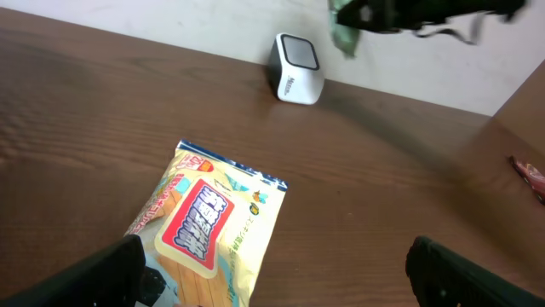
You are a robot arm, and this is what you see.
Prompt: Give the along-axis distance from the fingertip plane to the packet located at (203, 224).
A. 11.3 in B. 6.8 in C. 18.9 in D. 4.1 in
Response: D. 4.1 in

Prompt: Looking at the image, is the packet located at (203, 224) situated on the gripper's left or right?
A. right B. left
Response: B. left

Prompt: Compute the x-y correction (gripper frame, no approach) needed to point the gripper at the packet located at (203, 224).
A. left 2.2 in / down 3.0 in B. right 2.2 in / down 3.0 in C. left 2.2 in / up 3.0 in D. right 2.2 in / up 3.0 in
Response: A. left 2.2 in / down 3.0 in

